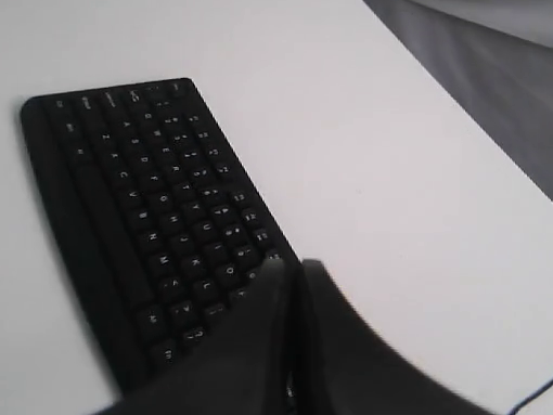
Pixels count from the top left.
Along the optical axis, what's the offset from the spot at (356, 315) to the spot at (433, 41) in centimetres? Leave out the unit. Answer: 110.1
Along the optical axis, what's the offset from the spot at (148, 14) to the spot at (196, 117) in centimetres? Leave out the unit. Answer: -9.5
